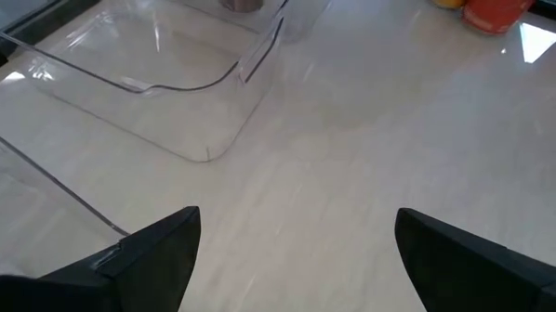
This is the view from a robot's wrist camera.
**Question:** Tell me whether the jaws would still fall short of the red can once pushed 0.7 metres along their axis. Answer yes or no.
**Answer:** No.

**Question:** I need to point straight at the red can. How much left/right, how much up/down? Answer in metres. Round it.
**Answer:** right: 0.28; up: 0.11

